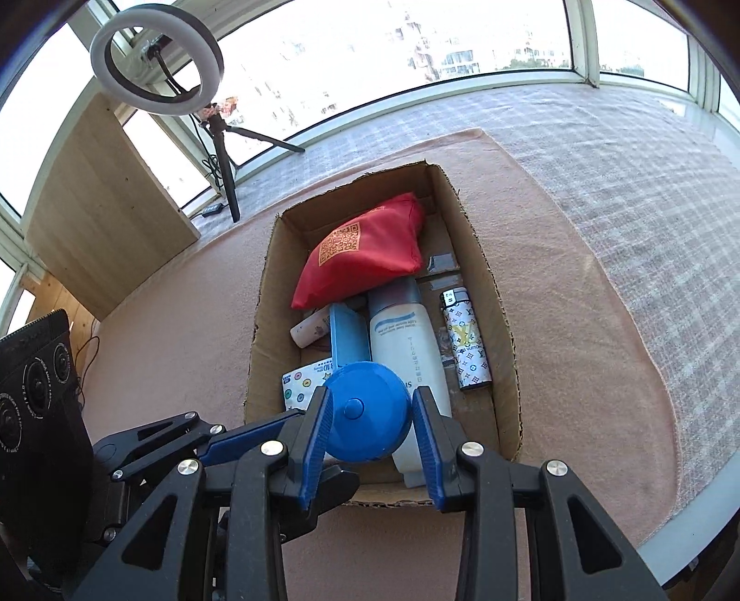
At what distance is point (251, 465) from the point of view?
0.065 metres

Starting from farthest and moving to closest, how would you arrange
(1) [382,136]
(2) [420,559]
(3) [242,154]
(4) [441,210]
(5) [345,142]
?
(3) [242,154]
(5) [345,142]
(1) [382,136]
(4) [441,210]
(2) [420,559]

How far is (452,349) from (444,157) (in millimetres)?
275

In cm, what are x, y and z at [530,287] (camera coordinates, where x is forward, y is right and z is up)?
(21.2, 13.4, 1.3)

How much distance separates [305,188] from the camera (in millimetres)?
409

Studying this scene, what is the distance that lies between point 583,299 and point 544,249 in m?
0.060

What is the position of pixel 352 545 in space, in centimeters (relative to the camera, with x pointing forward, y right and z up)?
(15.6, -1.4, -18.3)

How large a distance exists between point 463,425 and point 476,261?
4.43 inches

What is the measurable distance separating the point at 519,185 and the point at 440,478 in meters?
0.313

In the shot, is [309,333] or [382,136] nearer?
[309,333]

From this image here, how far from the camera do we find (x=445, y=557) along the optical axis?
13.2 centimetres

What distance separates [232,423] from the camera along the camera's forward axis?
0.815 ft

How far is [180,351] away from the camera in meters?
0.340

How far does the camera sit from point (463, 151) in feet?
1.103

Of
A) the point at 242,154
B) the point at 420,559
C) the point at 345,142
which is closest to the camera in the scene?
the point at 420,559

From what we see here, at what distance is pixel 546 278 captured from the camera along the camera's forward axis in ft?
0.690

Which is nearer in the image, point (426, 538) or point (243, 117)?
point (426, 538)

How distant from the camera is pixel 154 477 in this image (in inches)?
3.38

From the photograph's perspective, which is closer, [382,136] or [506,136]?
[506,136]

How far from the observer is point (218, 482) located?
6.2 cm

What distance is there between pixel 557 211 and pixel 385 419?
26.6cm

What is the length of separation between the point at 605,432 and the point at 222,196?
73.1 cm

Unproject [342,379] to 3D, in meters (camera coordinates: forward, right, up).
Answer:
(0.130, -0.013, -0.037)
